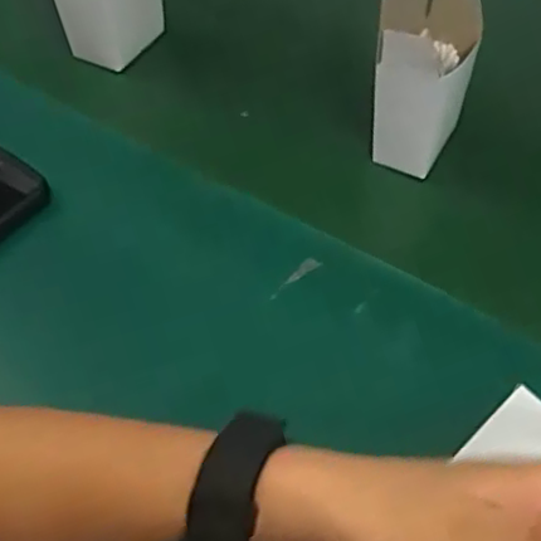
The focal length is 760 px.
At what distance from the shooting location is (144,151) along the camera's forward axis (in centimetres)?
57.3

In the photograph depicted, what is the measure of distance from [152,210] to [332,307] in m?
0.15

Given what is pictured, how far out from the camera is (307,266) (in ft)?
1.60

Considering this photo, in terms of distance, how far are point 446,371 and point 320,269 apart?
10.5cm

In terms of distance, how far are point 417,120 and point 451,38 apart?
6.4 centimetres

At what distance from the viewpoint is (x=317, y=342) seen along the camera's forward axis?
0.46 meters

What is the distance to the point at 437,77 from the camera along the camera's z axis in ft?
1.54

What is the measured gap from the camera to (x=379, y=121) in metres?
0.52

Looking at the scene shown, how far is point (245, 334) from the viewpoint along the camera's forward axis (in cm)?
47.4

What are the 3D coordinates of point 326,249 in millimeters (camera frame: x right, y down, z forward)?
(38, -14, 493)

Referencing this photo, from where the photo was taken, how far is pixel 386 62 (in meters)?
0.48

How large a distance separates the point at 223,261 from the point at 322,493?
24.8 centimetres

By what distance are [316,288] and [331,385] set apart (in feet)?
0.21

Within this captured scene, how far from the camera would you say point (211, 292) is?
0.49m

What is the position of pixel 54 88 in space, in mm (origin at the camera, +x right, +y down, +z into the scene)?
(-163, -142, 620)

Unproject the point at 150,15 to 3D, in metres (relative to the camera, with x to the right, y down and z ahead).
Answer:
(-0.090, -0.199, 0.610)

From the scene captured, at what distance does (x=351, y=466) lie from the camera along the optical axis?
0.28 m
